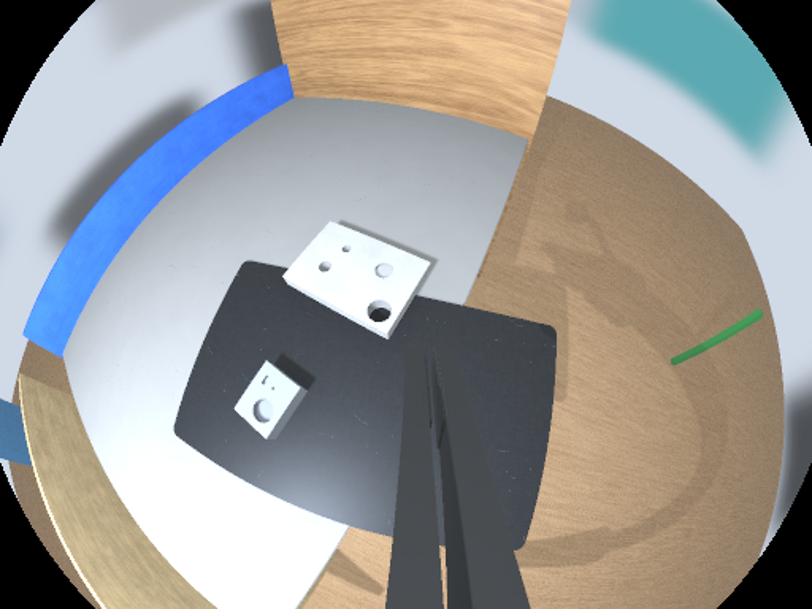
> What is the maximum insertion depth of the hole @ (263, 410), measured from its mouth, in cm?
about 1.0 cm
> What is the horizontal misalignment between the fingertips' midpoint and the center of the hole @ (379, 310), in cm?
about 12.3 cm
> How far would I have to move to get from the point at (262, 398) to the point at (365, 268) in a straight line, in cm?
about 21.4 cm
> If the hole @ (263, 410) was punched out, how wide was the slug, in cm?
about 2.9 cm
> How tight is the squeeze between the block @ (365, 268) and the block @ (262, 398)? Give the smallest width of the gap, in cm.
about 10.6 cm
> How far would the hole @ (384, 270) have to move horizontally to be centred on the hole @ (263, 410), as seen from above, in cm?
about 23.6 cm
